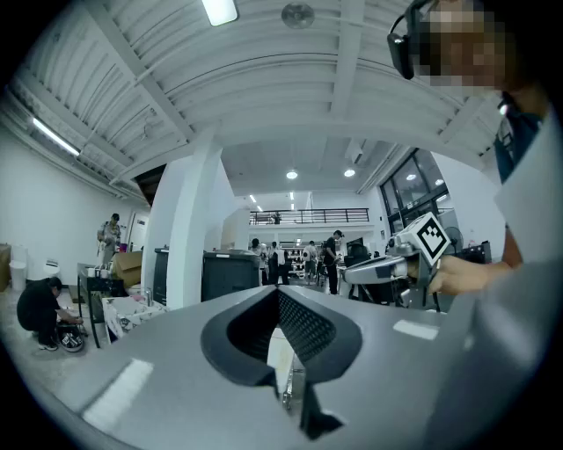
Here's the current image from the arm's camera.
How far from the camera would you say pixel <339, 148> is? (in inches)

approx. 182.7 inches

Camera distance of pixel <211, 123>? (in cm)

approx. 140.2 centimeters

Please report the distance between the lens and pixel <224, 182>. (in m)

approx. 3.454 meters

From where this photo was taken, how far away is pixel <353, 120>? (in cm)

approx. 118.6 centimeters

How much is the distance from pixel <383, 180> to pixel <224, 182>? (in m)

approx. 6.676 meters

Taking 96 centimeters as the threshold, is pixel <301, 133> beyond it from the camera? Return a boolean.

true

